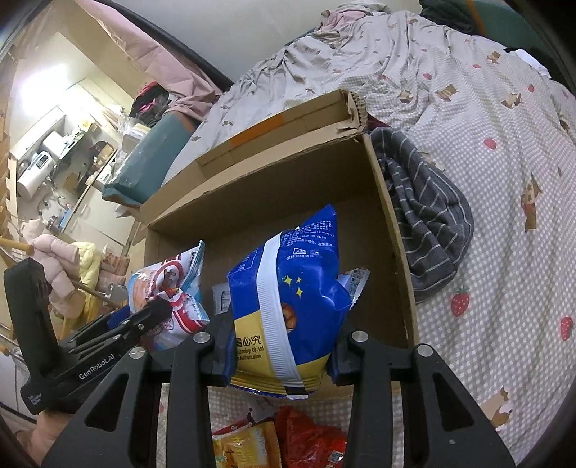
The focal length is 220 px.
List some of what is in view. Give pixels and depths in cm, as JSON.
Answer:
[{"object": "box", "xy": [251, 187], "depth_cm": 20.9}, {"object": "striped grey cloth", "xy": [425, 212], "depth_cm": 18.1}]

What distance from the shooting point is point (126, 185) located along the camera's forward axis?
47.1cm

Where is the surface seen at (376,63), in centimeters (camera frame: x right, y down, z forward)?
(25.8, -46.6, 40.8)

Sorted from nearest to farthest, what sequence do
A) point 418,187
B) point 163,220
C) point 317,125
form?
point 418,187, point 163,220, point 317,125

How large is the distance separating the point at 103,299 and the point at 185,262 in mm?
1534

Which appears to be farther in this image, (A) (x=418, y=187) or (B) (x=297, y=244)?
(A) (x=418, y=187)

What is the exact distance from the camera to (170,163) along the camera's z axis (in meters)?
0.632

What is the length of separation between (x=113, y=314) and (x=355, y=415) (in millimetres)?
233

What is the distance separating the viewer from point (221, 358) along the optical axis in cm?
7.0

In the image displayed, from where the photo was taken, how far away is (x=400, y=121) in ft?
0.976

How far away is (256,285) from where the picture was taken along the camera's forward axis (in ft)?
0.272

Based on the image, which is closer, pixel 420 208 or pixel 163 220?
pixel 420 208

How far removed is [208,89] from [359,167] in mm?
1034

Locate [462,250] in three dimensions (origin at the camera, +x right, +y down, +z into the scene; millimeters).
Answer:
(167, 10, 151)

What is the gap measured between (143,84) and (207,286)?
1.538m

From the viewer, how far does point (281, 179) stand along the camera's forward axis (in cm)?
19.9

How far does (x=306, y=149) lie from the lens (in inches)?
6.55

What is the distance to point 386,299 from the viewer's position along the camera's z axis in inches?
7.59
